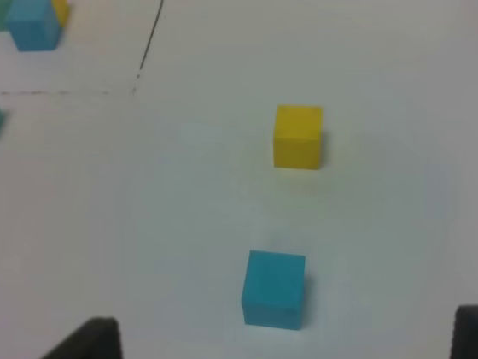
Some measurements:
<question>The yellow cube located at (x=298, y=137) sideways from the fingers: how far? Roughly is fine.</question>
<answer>Right 28 millimetres</answer>
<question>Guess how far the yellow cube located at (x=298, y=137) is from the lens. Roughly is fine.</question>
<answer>429 millimetres</answer>
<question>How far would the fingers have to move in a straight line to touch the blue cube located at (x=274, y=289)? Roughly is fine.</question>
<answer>222 millimetres</answer>
